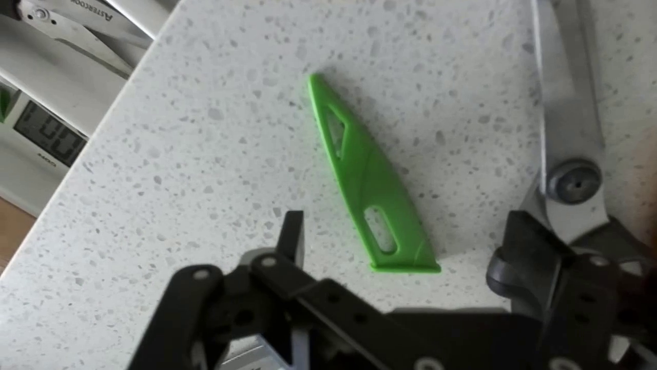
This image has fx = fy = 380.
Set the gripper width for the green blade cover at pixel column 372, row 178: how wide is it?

0.9 inches

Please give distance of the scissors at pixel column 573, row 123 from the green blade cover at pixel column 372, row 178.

3.0 inches

